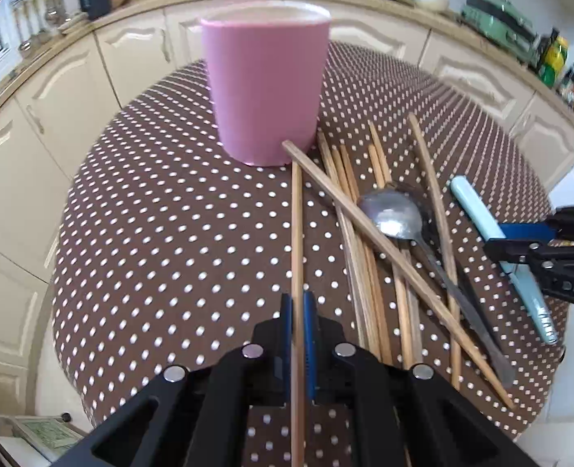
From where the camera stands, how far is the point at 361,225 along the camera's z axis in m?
0.148

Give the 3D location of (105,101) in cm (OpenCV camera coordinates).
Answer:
(-87.1, -63.0, 84.1)

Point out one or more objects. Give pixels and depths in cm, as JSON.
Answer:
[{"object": "single wooden chopstick", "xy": [296, 225], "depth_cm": 16.2}, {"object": "metal spoon", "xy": [393, 213], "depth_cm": 15.0}, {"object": "pink cup", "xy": [266, 86], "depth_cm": 12.4}, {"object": "polka-dot table", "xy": [161, 225], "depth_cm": 16.3}]

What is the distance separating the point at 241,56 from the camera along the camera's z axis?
106mm

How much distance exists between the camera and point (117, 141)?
207mm

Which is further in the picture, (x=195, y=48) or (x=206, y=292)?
(x=195, y=48)

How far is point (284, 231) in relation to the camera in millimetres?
166

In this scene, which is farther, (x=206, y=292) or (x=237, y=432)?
(x=206, y=292)

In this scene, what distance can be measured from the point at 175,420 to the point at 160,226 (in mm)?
140

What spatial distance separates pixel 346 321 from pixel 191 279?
0.316 feet

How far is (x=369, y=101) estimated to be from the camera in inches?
9.77

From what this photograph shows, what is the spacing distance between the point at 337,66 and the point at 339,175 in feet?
0.702

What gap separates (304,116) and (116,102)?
1290 millimetres

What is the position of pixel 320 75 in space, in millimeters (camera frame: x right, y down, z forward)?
(21, -102, 138)

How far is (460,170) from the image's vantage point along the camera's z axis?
8.17 inches

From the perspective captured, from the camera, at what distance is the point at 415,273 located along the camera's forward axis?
0.435ft

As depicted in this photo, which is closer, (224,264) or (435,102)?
(224,264)

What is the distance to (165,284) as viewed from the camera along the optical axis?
144mm
